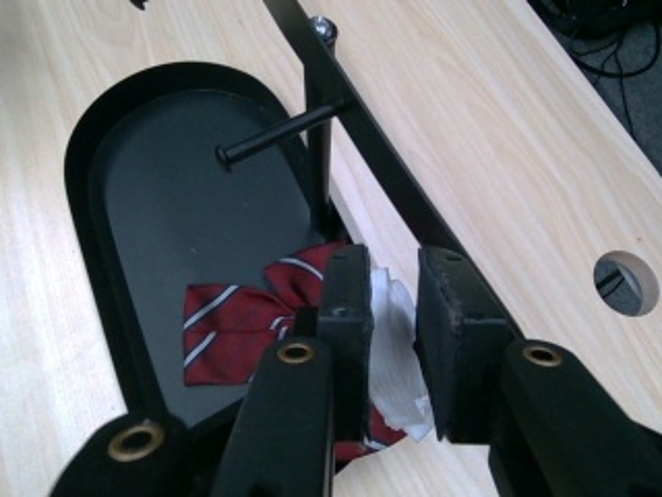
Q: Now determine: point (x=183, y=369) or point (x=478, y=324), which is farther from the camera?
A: point (x=183, y=369)
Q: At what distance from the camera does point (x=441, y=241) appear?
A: 0.10m
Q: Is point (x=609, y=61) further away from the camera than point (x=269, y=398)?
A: yes
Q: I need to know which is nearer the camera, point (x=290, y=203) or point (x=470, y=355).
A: point (x=470, y=355)
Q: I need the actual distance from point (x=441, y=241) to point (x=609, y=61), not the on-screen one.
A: 1.66m
